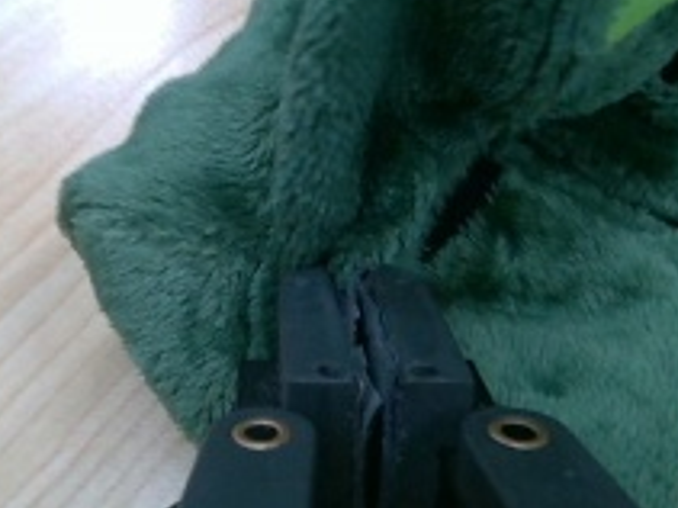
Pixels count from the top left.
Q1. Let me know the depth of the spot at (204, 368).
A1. around 10.8 cm

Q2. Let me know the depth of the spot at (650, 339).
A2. around 10.7 cm

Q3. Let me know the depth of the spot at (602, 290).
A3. around 11.5 cm

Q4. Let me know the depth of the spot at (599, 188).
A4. around 13.7 cm

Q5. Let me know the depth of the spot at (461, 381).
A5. around 7.6 cm

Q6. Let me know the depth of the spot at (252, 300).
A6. around 10.8 cm

